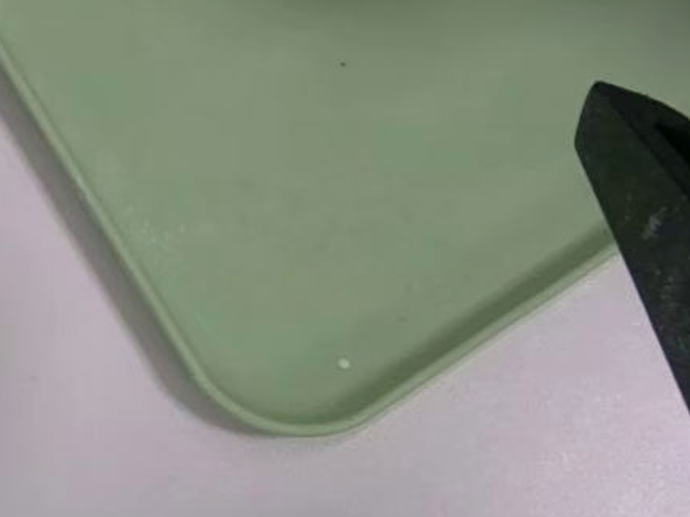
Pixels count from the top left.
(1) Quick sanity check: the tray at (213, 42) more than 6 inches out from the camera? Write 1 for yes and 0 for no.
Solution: 1
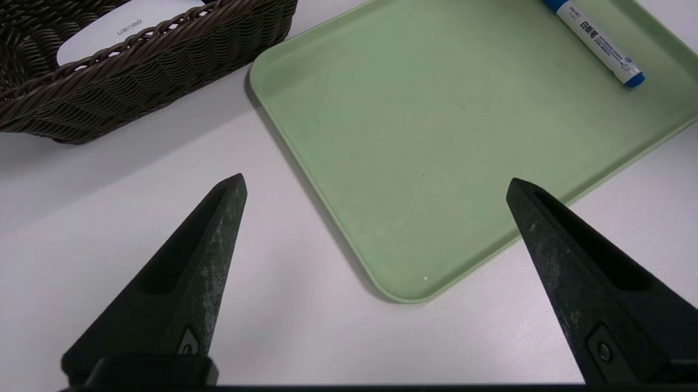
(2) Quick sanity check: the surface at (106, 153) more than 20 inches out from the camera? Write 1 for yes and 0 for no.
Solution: 0
